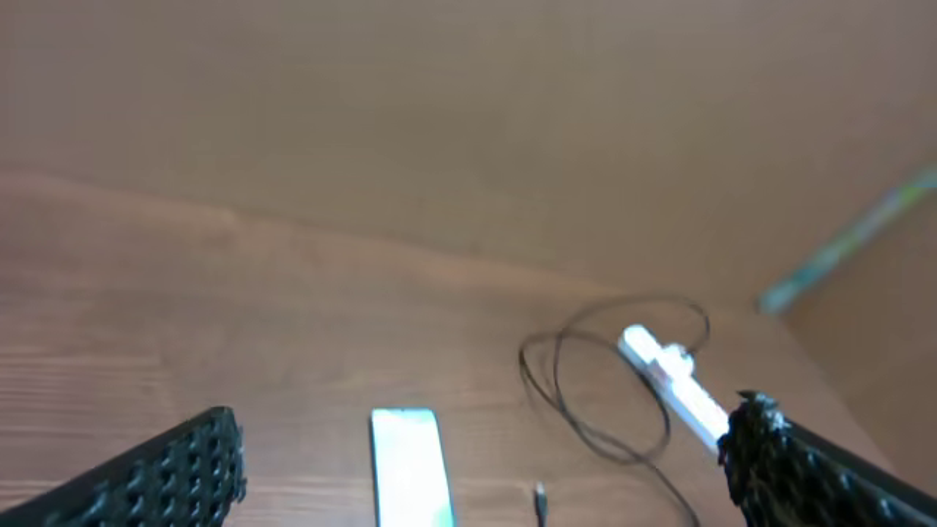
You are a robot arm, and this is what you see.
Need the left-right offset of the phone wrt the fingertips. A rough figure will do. 58 millimeters left
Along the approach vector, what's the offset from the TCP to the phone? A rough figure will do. 261 millimeters
